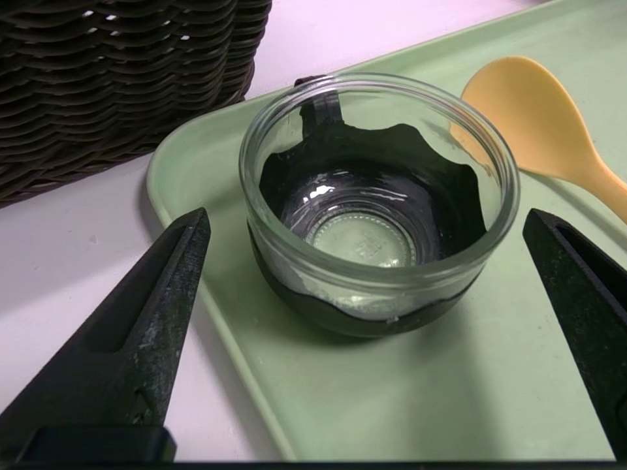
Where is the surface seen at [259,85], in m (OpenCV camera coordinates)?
(-0.027, -0.077, 0.217)

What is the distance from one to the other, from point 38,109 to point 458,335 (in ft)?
0.509

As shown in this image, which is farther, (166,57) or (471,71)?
(471,71)

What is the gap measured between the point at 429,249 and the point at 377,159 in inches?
1.49

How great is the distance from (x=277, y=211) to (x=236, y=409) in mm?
64

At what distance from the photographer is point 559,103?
0.541 ft

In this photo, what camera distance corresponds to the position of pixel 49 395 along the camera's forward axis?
66 millimetres

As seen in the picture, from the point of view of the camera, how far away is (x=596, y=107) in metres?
0.211

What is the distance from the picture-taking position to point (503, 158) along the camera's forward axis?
0.119 metres

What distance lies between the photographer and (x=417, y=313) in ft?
0.376

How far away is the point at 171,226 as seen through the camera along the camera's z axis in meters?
0.109

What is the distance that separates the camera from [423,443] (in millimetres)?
121

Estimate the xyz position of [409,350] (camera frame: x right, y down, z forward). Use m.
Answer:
(0.031, 0.038, 0.137)

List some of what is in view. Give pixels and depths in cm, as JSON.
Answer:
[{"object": "jar", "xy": [365, 288], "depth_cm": 10.0}]

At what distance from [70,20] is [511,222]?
0.125 meters

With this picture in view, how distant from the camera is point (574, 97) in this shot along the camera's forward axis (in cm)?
21.6

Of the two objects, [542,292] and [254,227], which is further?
[542,292]

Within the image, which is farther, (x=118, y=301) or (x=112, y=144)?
(x=112, y=144)
